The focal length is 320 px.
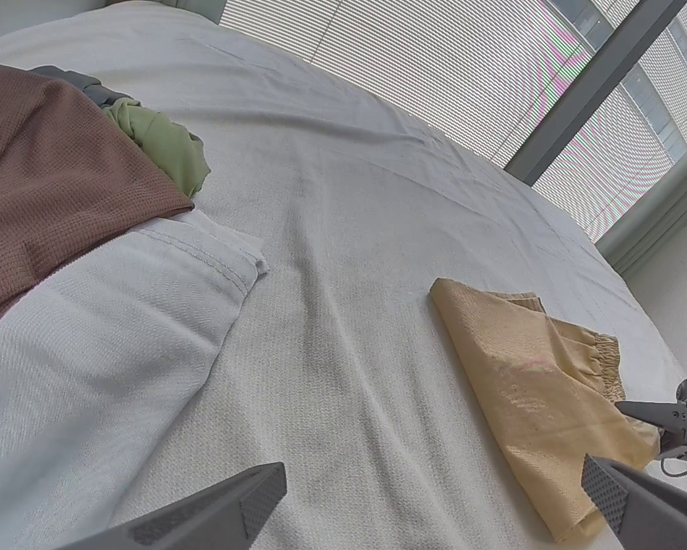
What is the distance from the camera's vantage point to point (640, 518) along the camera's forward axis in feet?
0.134

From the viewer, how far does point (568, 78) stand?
40.72 inches

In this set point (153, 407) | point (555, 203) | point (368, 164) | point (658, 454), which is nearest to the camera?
point (153, 407)

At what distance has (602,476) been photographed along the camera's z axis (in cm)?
6.3

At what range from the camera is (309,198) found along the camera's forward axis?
357 mm

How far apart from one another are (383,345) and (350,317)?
35mm

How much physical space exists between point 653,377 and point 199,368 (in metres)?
0.771

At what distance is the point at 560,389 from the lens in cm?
21.8

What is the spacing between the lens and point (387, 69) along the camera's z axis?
1.070m

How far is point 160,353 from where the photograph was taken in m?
0.159

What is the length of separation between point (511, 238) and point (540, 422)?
44.6 cm

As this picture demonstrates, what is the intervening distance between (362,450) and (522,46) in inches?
56.46

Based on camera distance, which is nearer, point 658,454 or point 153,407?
point 153,407

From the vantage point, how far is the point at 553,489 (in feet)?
0.541

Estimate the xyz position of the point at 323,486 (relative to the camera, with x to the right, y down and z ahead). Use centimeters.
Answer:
(-1.6, 11.6, 15.9)

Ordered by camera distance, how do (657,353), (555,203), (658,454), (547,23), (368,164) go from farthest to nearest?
(555,203) > (547,23) > (657,353) > (368,164) > (658,454)

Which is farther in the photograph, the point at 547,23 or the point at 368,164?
the point at 547,23

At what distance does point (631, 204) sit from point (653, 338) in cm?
109.7

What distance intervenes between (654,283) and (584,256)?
1.088 metres

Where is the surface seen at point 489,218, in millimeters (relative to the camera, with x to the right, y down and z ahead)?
(286, -119, 595)

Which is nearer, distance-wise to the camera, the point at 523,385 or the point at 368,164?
the point at 523,385

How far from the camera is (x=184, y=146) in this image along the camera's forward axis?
243 millimetres

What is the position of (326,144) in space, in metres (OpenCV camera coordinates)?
(-0.031, -0.195, 0.477)
